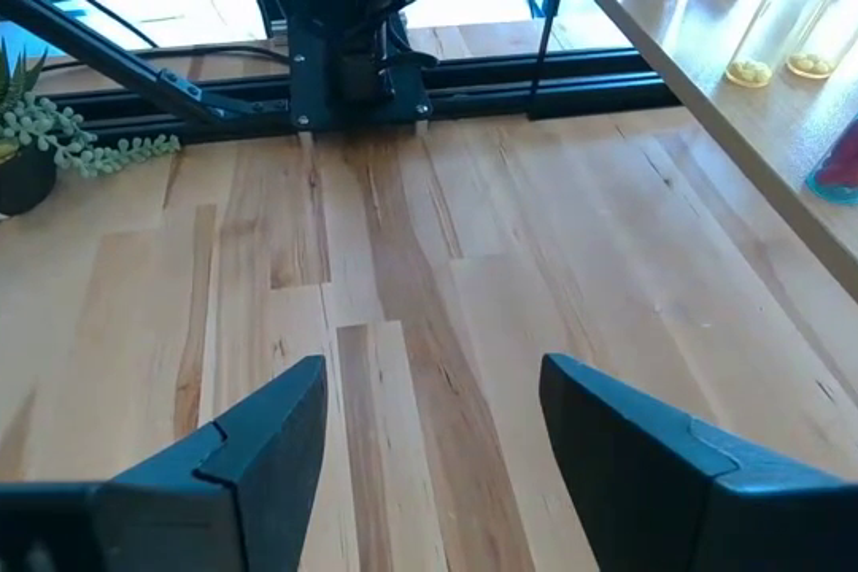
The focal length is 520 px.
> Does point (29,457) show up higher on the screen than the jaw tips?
No
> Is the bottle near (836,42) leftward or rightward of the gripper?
Right
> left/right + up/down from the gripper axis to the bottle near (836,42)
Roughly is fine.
Right 9 in, then up 3 in
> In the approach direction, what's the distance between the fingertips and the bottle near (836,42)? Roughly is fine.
Roughly 8 in
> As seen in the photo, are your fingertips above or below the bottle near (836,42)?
Below
